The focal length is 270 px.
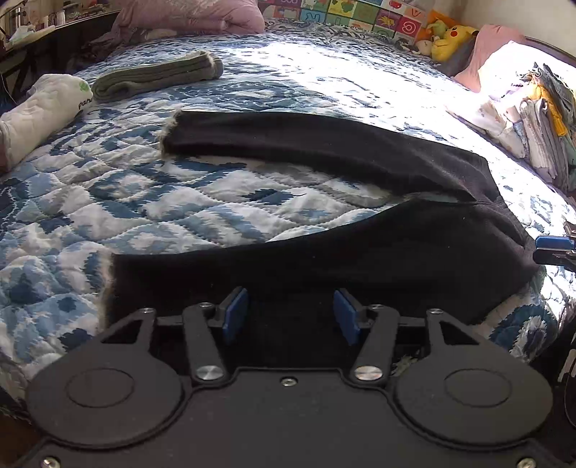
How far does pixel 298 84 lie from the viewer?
18.25 inches

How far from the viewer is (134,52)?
69.3 centimetres

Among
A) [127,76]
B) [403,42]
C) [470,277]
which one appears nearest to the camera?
[470,277]

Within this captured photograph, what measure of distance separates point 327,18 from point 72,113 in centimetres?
176.5

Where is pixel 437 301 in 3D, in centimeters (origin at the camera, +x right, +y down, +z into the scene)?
(11.4, 5.4, 18.0)

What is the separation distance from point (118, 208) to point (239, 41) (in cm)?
95.1

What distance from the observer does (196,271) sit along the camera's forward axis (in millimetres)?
157

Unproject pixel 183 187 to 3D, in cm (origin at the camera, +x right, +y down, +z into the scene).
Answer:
(-9.4, -3.9, 22.3)

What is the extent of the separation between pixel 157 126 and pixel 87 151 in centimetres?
9.6

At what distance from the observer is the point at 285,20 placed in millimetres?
1359

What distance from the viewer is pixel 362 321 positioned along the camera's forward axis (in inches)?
3.76

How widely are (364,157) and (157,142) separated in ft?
0.762

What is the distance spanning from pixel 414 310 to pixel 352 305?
93mm

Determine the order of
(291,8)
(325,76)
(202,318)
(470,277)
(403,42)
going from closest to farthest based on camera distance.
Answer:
(202,318)
(470,277)
(325,76)
(291,8)
(403,42)

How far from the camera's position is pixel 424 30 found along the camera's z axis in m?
1.370

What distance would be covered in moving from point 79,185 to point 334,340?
0.886 feet

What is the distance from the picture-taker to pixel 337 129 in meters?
0.314

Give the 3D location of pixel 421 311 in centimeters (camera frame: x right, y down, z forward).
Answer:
(9.6, 5.8, 17.2)

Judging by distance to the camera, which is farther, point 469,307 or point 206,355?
point 469,307

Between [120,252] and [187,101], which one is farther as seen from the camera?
[187,101]

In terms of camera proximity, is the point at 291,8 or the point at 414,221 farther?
the point at 291,8

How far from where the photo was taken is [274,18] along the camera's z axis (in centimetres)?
135.4

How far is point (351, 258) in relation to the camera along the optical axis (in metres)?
0.189
